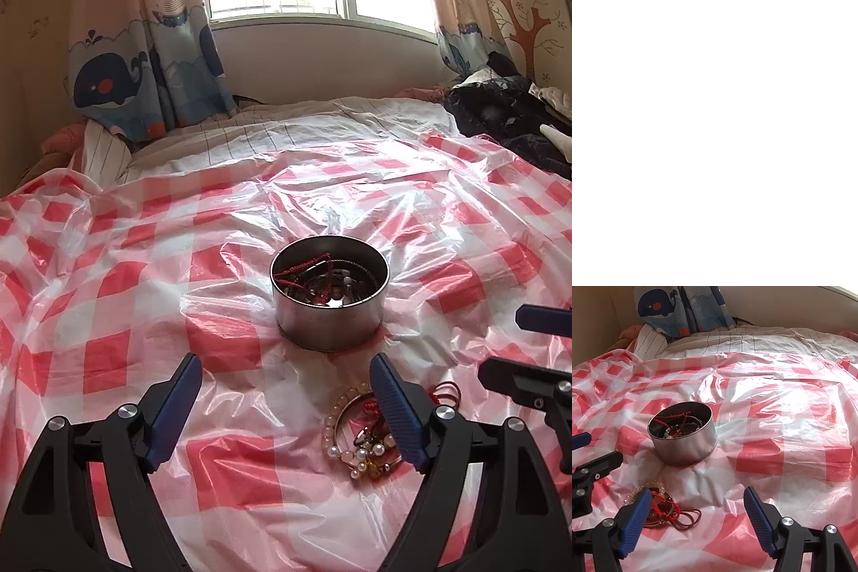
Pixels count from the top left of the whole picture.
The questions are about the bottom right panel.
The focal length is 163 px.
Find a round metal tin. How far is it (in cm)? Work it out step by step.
Location: (686, 446)
Edge pixels: (653, 444), (713, 424)
Span in the image = √((713 − 653)² + (444 − 424)²) = 63 px
Physical span ≈ 8.7 cm
Distance = focal length × physical span / span in the image = 163 × 8.7 / 63 = 22.5 cm
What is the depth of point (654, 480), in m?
0.212
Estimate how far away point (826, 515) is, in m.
0.116
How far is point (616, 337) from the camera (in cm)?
88.8
